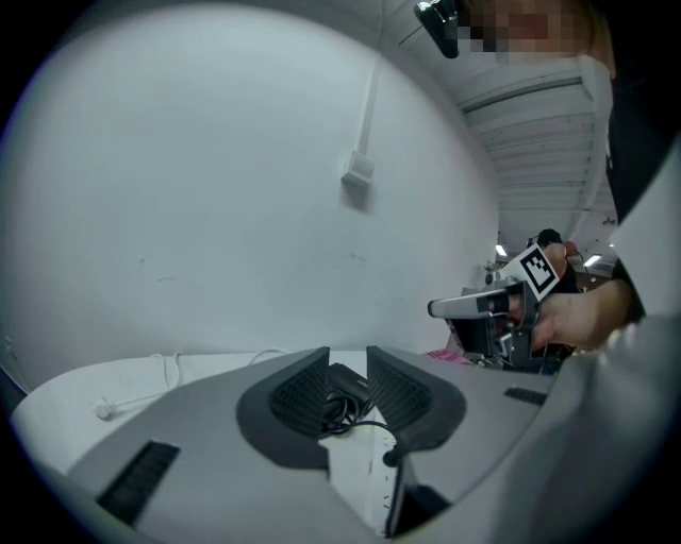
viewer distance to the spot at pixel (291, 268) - 41.0 centimetres
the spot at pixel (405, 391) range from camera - 6.9 centimetres
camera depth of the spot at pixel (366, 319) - 56.2 centimetres
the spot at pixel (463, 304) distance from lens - 17.0 centimetres
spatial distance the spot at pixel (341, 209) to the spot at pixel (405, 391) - 45.7 centimetres
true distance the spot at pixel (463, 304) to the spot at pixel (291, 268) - 37.6 centimetres
